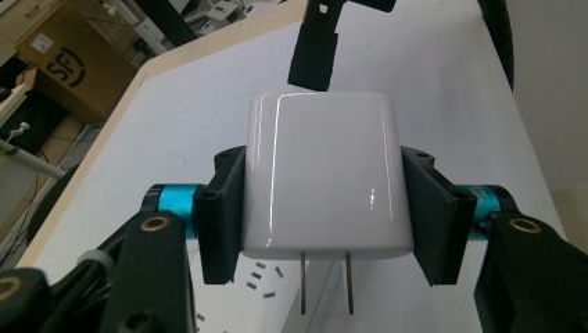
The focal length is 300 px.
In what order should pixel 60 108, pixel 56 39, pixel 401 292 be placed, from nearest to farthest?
pixel 401 292
pixel 56 39
pixel 60 108

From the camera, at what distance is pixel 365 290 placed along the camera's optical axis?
0.18 meters

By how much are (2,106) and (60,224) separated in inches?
45.08

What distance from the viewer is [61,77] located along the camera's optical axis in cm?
198.7

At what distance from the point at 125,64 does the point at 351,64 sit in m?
2.61

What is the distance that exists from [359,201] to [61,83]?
2532 mm

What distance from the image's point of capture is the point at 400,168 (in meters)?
0.08

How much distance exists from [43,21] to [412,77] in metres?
2.54

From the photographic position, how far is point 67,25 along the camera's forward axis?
2035 mm

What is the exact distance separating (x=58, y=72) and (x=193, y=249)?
7.749 ft

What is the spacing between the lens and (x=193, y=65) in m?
0.47

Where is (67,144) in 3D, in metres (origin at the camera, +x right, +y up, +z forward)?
(-1.669, 0.158, 2.195)

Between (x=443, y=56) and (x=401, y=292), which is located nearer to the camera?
(x=401, y=292)

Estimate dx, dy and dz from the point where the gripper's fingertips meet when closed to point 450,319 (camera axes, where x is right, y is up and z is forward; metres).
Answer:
(0.071, -0.072, 0.041)

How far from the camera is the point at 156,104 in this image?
0.45 meters

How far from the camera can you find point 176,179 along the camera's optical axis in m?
0.33

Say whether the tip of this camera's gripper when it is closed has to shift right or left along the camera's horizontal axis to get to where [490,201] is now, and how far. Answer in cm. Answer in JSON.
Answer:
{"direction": "right", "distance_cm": 3.7}

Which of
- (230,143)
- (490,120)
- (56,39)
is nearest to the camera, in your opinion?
(490,120)

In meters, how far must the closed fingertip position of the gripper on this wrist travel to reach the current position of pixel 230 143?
0.22

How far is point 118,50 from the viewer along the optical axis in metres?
2.39

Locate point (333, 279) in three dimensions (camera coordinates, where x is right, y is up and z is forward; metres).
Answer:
(0.025, -0.072, 0.192)

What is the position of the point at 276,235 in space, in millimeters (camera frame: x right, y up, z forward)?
(-5, -18, 81)

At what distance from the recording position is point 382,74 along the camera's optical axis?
0.28 metres

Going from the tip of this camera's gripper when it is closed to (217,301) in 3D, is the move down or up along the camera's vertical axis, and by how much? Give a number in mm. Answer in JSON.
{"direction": "down", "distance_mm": 76}

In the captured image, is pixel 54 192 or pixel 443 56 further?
pixel 54 192

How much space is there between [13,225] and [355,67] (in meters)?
2.52

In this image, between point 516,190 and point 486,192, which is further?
point 516,190
